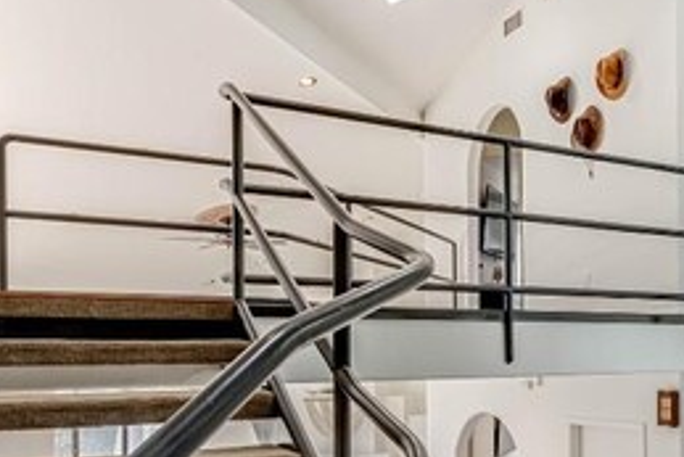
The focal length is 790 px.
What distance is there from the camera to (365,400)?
1.61 metres

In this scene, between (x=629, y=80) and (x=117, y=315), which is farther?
(x=629, y=80)

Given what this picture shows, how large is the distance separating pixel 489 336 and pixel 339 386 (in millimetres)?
1941

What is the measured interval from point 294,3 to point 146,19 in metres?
0.97

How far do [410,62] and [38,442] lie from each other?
575cm

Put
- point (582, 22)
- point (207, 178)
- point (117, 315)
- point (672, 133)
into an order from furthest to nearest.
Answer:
1. point (207, 178)
2. point (582, 22)
3. point (672, 133)
4. point (117, 315)

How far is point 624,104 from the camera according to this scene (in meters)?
5.39

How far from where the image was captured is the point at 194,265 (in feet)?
24.9

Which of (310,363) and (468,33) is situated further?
(468,33)

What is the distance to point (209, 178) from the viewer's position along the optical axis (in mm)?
7387

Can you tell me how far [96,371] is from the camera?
2.54 meters

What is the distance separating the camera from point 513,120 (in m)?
7.16

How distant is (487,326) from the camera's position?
345 centimetres

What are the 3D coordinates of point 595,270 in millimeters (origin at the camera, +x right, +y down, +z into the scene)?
(1822, 288, 5511)

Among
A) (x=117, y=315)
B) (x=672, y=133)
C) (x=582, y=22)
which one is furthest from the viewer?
(x=582, y=22)

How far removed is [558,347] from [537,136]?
3119mm

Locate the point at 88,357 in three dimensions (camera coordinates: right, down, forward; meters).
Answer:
(-0.69, 0.38, 2.43)

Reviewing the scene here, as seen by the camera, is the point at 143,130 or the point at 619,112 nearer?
the point at 619,112

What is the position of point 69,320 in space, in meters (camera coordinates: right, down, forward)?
(-0.79, 0.30, 2.64)

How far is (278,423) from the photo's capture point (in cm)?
242

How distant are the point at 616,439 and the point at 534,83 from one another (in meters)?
2.97

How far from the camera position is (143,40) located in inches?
238

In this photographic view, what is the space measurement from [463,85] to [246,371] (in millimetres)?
7261
